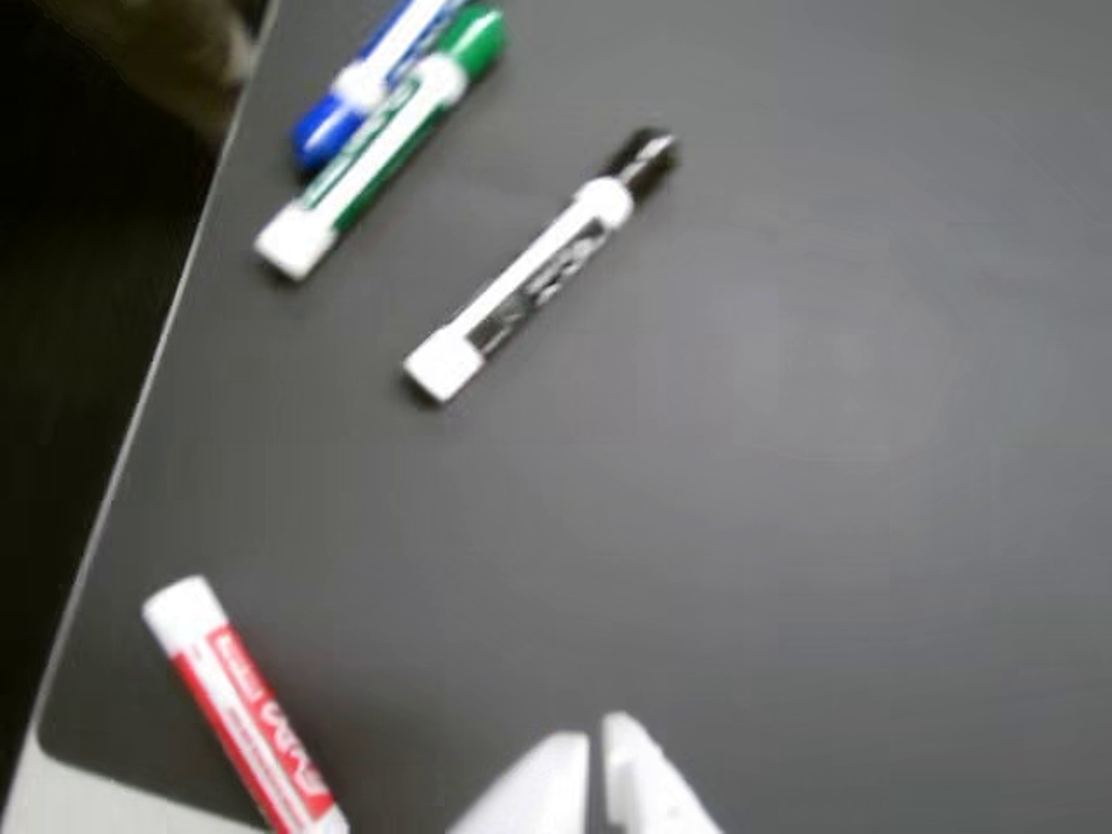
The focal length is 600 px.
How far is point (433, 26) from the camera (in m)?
0.197
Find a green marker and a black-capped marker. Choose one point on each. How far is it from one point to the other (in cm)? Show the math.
Green marker: pixel (306, 226), depth ≈ 19.0 cm
Black-capped marker: pixel (454, 355), depth ≈ 18.3 cm
Gap in the image plane ≈ 6.3 cm
Depth gap = 19.0 − 18.3 = 0.7 cm
Distance = √(gap in the image plane² + depth gap²) = √(6.3² + 0.7²) = 6.3 cm
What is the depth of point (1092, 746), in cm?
17.8
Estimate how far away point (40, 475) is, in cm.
77.3
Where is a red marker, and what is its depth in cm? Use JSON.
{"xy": [186, 617], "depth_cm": 17.4}
